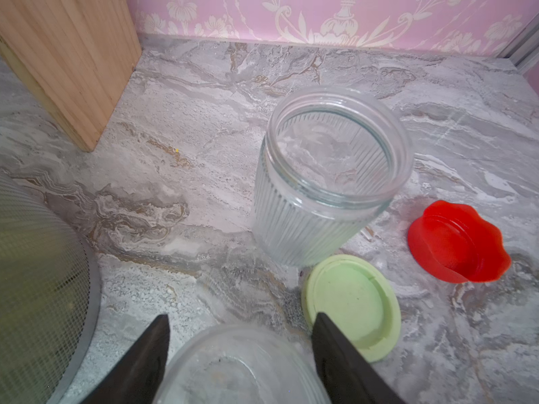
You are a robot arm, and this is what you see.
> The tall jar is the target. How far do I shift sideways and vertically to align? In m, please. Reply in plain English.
The offset is 0.037 m right and 0.045 m up.
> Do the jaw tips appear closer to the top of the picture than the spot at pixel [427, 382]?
Yes.
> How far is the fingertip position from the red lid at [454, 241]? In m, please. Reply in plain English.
Distance is 0.258 m.
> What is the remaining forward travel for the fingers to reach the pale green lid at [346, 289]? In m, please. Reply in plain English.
Roughly 0.088 m ahead of the tips.
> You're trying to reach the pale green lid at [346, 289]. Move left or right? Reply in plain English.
I'd say right.
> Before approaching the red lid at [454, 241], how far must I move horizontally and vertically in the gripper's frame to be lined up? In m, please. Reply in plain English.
The sideways and vertical offset from the gripper's axis to the red lid at [454, 241] is 0.219 m right and 0.052 m down.
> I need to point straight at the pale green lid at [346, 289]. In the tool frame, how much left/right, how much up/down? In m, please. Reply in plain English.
The sideways and vertical offset from the gripper's axis to the pale green lid at [346, 289] is 0.097 m right and 0.073 m down.
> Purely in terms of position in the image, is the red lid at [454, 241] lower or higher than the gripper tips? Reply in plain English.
In the image, the red lid at [454, 241] appears higher than the gripper tips.
